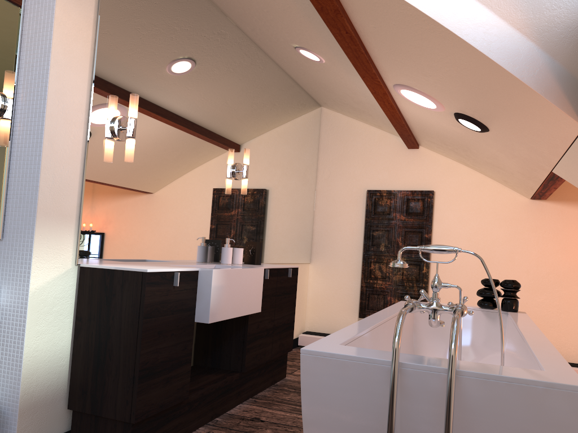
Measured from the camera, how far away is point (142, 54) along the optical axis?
8.48ft

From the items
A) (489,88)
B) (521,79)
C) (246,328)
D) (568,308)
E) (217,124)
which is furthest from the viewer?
(568,308)

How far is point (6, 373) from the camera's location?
204 centimetres

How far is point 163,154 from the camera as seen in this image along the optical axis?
2.77m

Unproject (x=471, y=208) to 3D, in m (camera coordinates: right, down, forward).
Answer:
(1.71, -0.26, 4.69)

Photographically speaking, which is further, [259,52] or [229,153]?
[259,52]

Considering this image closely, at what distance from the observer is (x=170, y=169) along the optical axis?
284cm

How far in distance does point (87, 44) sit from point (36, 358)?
4.55ft

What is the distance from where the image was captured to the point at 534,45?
2.06 m

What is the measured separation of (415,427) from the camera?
59.4 inches

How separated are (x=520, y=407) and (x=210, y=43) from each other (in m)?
2.74

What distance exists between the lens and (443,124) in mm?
3531

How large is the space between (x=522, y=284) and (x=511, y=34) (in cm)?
302

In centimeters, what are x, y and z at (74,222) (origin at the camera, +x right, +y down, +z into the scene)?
(-95, -6, 221)

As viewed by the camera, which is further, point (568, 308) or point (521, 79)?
point (568, 308)

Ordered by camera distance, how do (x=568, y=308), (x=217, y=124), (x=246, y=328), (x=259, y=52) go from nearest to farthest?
(x=246, y=328)
(x=217, y=124)
(x=259, y=52)
(x=568, y=308)

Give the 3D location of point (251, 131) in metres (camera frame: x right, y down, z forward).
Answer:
(-0.28, -0.79, 3.78)

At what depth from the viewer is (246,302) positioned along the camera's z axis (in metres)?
2.83

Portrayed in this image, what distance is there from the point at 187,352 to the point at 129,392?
39cm

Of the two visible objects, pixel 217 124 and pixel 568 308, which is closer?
pixel 217 124

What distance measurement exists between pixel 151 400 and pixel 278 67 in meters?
2.99

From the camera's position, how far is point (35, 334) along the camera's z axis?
6.74 feet

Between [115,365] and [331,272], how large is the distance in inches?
127
